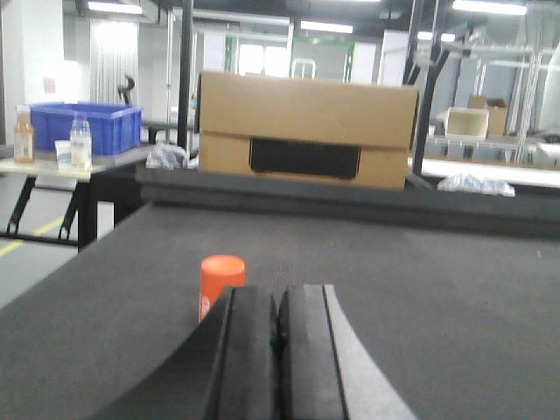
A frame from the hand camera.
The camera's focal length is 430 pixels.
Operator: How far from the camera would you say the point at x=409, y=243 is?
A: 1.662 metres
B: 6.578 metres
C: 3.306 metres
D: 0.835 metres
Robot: D
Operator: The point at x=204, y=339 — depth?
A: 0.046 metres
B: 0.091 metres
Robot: B
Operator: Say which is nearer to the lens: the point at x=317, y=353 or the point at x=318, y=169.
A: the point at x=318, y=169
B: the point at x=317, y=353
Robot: B
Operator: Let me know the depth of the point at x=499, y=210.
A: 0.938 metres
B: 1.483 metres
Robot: A
